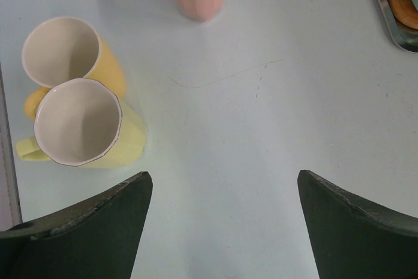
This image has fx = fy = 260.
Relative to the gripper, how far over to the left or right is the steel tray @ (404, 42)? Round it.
26 centimetres to the right, roughly.
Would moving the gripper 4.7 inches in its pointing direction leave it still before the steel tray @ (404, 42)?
Yes
